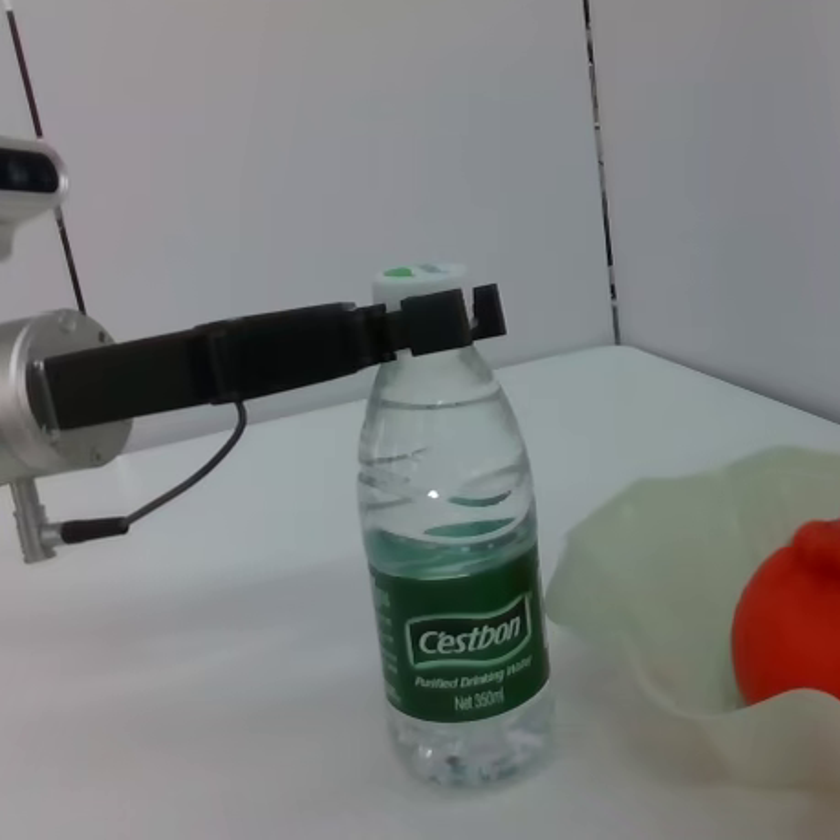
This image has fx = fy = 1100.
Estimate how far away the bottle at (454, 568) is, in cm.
38.9
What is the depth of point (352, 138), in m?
0.826
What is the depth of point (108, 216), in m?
0.769
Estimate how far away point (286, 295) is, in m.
0.834
